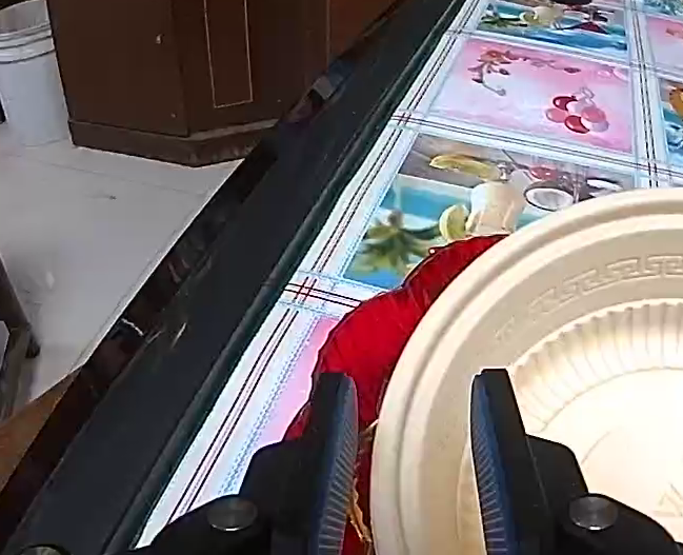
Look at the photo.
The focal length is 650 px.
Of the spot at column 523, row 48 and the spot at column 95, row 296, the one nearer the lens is the spot at column 523, row 48.
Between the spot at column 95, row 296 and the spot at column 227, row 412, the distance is 120 cm.
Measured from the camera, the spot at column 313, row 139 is 35 cm away.
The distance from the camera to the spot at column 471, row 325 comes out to 14 cm.
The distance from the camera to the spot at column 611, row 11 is 53 cm.
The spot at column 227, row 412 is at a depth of 22 cm.
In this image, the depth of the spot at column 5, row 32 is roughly 166 cm.
